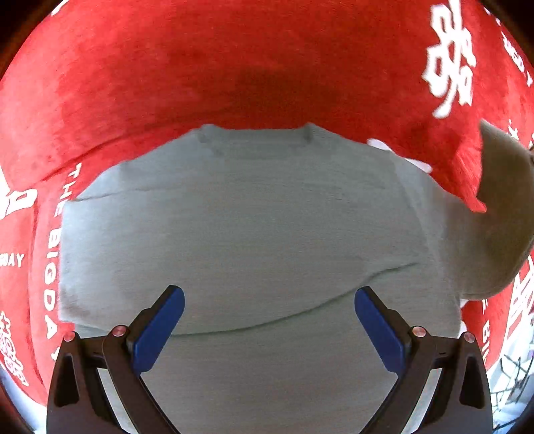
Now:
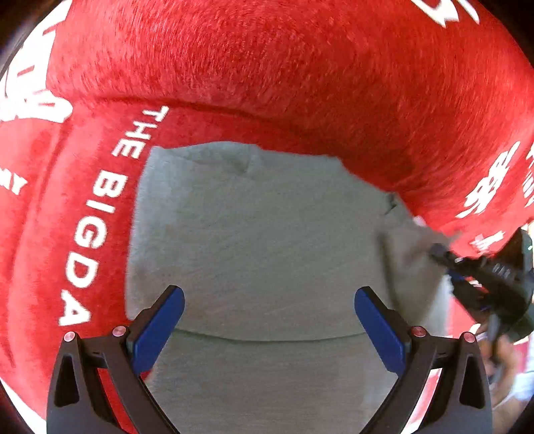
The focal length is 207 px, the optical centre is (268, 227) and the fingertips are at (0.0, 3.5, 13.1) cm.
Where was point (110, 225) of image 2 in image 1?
[57, 264]
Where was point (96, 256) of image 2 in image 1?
[54, 287]
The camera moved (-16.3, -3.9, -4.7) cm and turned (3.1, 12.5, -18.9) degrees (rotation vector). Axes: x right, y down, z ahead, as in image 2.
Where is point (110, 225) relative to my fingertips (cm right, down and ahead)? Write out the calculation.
In image 1: (57, 264)
Lens distortion: too large to triangulate
Depth ≈ 13.6 cm
Right of the camera ≈ -13.2 cm
Down from the camera ≈ -0.2 cm
Offset = (right, down, depth) - fingertips = (-13.2, -0.2, 13.6) - (0.0, 3.5, 13.1) = (-13.2, -3.7, 0.5) cm
If I closed now, would that point be between the fingertips? no
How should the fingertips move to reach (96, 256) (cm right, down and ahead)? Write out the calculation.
In image 1: (54, 287)
Lens distortion: too large to triangulate
Depth ≈ 12.3 cm
Right of the camera ≈ -13.9 cm
Down from the camera ≈ 2.4 cm
Offset = (right, down, depth) - fingertips = (-13.9, 2.4, 12.3) - (0.0, 3.5, 13.1) = (-13.9, -1.1, -0.8) cm
If I closed now, would that point be between the fingertips? no
